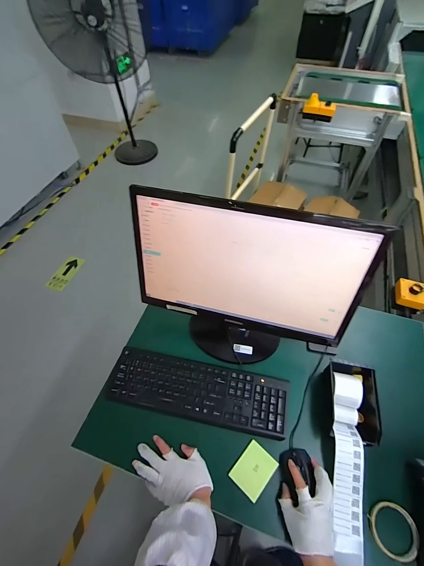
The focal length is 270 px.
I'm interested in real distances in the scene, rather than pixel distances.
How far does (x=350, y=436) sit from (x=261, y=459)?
0.20m

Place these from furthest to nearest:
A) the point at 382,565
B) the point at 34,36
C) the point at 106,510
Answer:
the point at 34,36
the point at 106,510
the point at 382,565

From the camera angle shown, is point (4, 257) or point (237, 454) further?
point (4, 257)

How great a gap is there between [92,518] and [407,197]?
77.12 inches

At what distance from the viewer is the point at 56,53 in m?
2.00

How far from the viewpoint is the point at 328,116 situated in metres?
1.50

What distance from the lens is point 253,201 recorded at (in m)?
1.99

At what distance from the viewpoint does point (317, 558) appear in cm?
48.2

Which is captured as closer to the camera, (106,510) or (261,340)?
(261,340)

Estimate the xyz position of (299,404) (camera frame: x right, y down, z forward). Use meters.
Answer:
(0.224, 0.309, 0.684)

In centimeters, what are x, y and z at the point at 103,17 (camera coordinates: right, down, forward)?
(-81.2, -199.7, 201.7)

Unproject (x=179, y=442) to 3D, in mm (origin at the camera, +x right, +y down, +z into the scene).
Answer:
(-77, 373, 628)

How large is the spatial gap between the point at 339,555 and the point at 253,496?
180 millimetres

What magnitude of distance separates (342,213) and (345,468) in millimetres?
1508

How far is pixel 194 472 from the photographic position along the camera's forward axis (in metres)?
0.58

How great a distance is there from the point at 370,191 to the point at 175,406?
2.05m

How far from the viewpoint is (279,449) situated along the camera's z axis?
628mm

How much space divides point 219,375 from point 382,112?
1.73m

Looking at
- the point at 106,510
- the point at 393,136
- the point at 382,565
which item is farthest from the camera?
the point at 393,136

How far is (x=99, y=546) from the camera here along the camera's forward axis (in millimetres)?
1095

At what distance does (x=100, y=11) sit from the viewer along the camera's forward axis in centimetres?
198.4

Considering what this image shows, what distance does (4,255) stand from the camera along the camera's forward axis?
7.015 feet

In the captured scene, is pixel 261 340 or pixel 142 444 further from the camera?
pixel 261 340
